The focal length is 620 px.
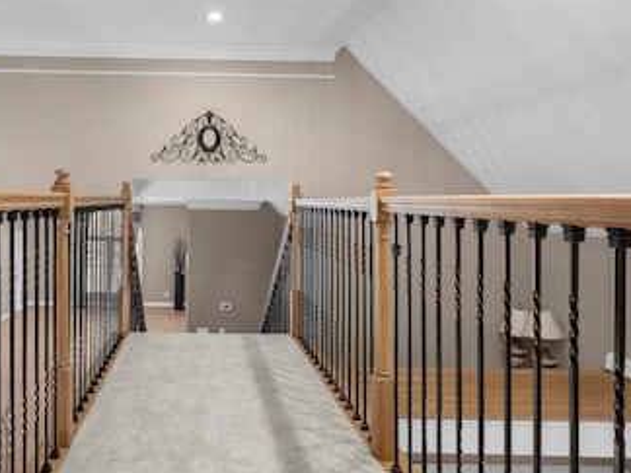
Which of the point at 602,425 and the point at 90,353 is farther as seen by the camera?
the point at 602,425

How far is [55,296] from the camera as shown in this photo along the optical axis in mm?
2360

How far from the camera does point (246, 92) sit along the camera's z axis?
567 centimetres

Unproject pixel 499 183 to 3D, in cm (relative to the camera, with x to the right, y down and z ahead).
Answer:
(156, -48, 585)

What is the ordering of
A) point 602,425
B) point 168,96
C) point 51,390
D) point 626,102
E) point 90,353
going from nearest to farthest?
1. point 51,390
2. point 90,353
3. point 626,102
4. point 602,425
5. point 168,96

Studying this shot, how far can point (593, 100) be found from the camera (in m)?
4.06

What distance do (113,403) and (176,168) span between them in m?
3.23

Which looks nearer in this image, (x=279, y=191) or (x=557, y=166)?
(x=557, y=166)

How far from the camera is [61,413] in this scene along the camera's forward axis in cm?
222

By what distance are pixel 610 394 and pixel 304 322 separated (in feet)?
8.29

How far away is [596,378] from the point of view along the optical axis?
572 centimetres

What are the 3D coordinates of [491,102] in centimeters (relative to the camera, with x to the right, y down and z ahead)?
(125, -100, 485)

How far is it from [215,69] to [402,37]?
5.57 ft

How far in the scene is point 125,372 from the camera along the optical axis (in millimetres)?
3177

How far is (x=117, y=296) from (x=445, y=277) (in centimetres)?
308

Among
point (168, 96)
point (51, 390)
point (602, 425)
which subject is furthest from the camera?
point (168, 96)

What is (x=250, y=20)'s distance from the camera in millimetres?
4860

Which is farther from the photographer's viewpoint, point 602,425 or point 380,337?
point 602,425

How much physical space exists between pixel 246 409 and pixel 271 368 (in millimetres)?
694

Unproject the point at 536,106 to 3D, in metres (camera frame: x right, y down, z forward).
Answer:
(1.44, -0.89, 4.49)

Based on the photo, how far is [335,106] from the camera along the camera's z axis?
584cm

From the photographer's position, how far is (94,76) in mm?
5361

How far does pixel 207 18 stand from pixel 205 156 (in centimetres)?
134
